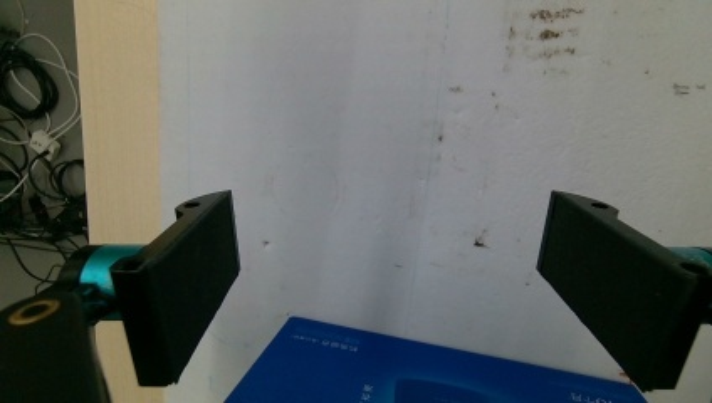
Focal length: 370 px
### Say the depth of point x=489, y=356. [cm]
Maybe 25.9cm.

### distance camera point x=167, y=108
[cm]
About 27.1cm from the camera.

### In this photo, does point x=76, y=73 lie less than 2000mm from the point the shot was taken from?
yes

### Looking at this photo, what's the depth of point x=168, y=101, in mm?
About 270mm.

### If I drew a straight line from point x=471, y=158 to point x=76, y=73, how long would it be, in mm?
They're about 1230mm apart.

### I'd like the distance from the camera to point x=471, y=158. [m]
Estimated at 0.237m.

